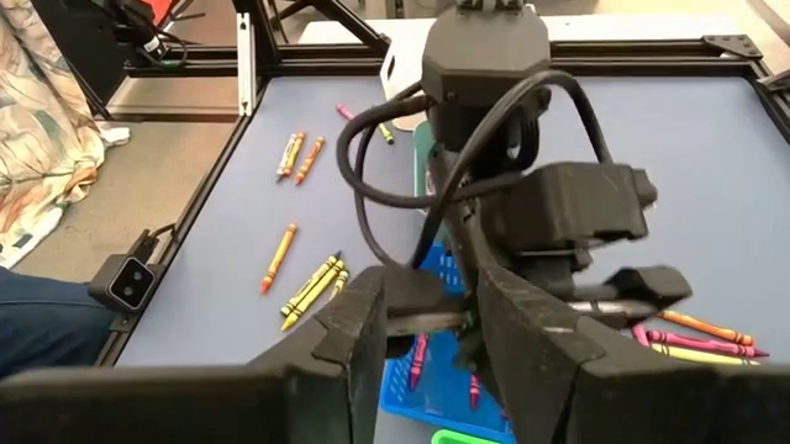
1. What movement along the gripper's own three axes takes its tips to the pink crayon seen at (x=714, y=345)? Report lengths in cm.
Roughly 26.5 cm to the right, 16.5 cm down and 18.5 cm forward.
2. Does the robot need to move its hand up or down, as its camera sees things, to point at the blue tray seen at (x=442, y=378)?
Down, in the image.
3. How long is a straight line from the fingertips to the yellow crayon seen at (x=316, y=290)? Report lengths in cm.
31.8 cm away.
4. How much left-right adjustment before the fingers are lined up with the blue tray? Report lengths in cm.
For the blue tray: 3.3 cm to the right.
5. How deep is the blue tray relative to the fingertips, in the gripper's pointing direction? Report lengths in cm.
Roughly 18.4 cm.
